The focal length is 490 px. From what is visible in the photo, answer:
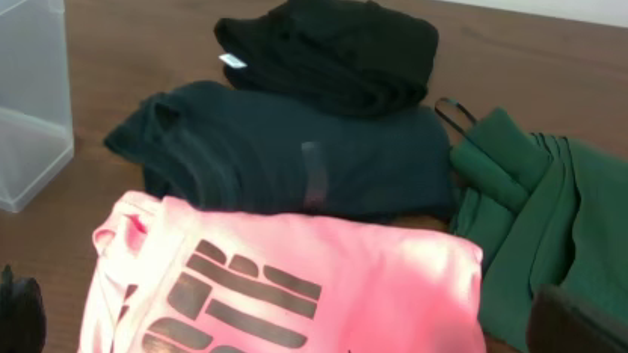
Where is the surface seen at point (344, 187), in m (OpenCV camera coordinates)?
(0.018, 0.006, 0.294)

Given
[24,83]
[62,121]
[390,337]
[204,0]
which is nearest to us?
[390,337]

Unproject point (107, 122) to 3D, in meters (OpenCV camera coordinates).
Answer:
(-0.155, -0.040, 0.358)

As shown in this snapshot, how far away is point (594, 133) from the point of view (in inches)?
16.80

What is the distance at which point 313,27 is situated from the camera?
1.294 ft

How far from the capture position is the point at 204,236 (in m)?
0.231

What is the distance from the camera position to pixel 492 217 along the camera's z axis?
30.9 centimetres

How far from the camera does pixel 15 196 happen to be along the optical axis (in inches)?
11.24

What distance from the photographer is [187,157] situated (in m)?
0.291

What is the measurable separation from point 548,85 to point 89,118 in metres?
0.415

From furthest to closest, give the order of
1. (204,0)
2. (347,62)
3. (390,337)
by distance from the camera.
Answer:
(204,0) → (347,62) → (390,337)

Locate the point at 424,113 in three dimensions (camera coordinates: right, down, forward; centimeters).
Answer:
(7.8, -4.5, 35.0)

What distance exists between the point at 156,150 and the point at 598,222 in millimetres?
268

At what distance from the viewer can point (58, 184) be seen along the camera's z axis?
30.8 cm

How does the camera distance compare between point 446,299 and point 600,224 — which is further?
point 600,224

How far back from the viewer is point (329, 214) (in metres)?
0.294

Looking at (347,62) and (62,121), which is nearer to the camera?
(62,121)

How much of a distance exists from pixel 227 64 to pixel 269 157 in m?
0.152

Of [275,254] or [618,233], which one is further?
[618,233]

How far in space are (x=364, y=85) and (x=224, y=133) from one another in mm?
113

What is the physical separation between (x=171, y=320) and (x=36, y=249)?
0.401ft

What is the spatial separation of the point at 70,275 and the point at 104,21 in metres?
0.299

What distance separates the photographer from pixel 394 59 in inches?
15.04
